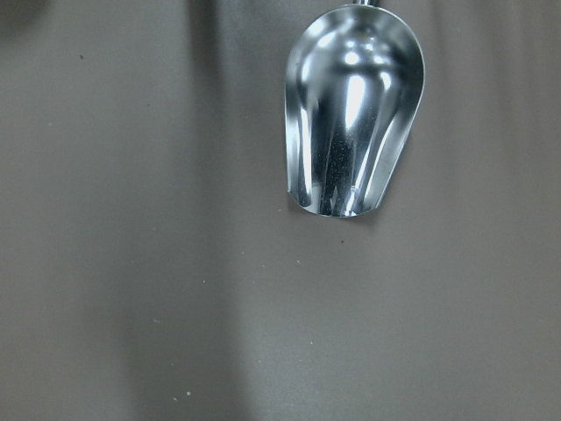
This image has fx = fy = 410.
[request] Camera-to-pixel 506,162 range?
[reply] 32.2 centimeters.
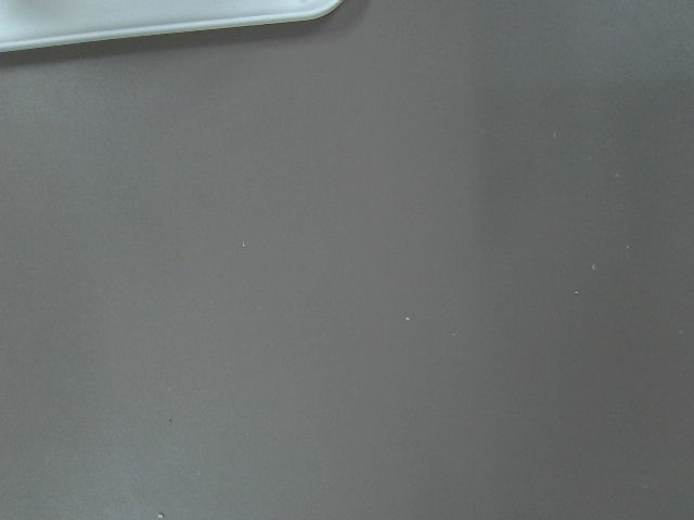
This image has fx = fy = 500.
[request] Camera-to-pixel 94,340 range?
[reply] 32.4 centimeters.
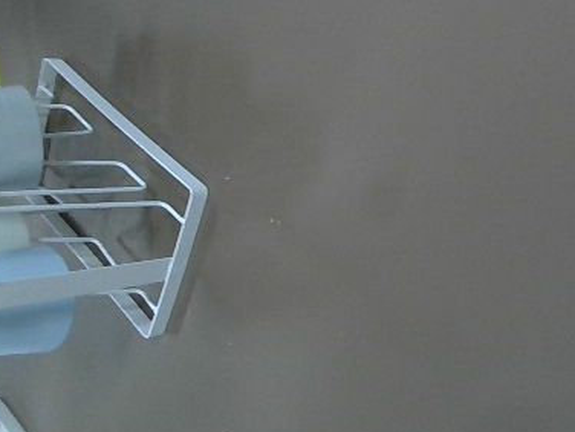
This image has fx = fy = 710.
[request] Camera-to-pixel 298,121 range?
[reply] 43.3 centimeters.
